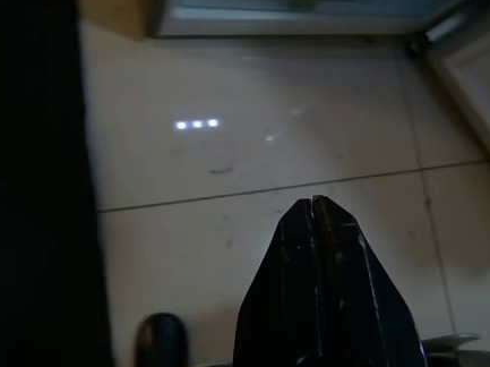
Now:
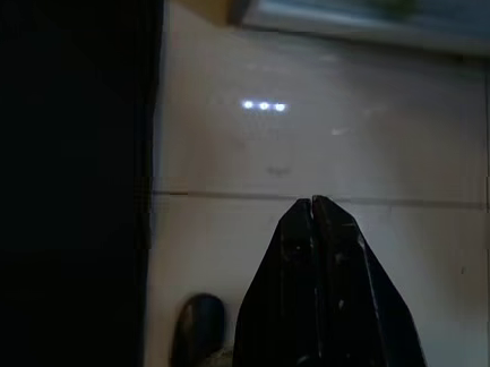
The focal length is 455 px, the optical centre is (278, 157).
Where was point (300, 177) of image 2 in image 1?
[243, 173]
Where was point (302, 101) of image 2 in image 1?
[232, 101]
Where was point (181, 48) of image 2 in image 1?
[104, 67]
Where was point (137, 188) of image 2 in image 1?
[83, 211]
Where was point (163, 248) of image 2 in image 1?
[120, 266]
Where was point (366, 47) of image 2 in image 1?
[282, 42]
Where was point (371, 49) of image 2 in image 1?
[287, 43]
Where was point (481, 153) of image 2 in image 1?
[405, 123]
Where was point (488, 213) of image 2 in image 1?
[421, 176]
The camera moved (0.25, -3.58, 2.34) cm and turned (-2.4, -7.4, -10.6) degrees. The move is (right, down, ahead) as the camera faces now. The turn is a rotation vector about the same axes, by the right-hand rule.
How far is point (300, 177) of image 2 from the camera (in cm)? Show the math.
Same point in image 1: (243, 173)
Lens distortion: small
Without the rotation = (243, 173) rotated by (2.4, 7.4, 10.6) degrees = (301, 153)
Shift in y = 153 - 177 = -24 px
Pixels from centre = 153 - 157 = -4 px
Depth = (focal length * move down - pixels from centre * move ahead) / shift = (455 * (-3.58) - (-4) * 2.34) / (-24) = (-1628.9 - (-9.36)) / (-24) = -1619.54 / (-24) = 67.5 cm
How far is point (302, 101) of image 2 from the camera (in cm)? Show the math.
Same point in image 1: (232, 101)
Lens distortion: small
Without the rotation = (232, 101) rotated by (2.4, 7.4, 10.6) degrees = (303, 80)
Shift in y = 80 - 101 = -21 px
Pixels from centre = 80 - 157 = -77 px
Depth = (focal length * move down - pixels from centre * move ahead) / shift = (455 * (-3.58) - (-77) * 2.34) / (-21) = (-1628.9 - (-180.18)) / (-21) = -1448.72 / (-21) = 69.0 cm
